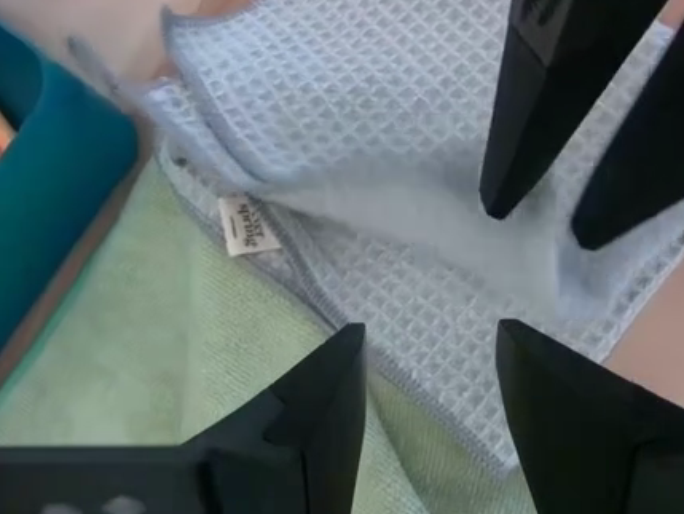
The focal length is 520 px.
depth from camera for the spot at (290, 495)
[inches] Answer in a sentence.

The spot at (290, 495) sits 2.1 in from the camera.

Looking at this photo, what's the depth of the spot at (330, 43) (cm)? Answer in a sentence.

The spot at (330, 43) sits 23.4 cm from the camera.

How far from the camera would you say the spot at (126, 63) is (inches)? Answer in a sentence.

Measured from the camera, the spot at (126, 63) is 10.5 in away.

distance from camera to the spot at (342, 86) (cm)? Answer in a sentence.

The distance between the lens and the spot at (342, 86) is 22.5 cm.

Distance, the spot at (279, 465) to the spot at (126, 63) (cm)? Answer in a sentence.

Between the spot at (279, 465) and the spot at (126, 63), the distance is 26.6 cm.

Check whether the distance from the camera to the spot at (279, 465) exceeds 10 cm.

no

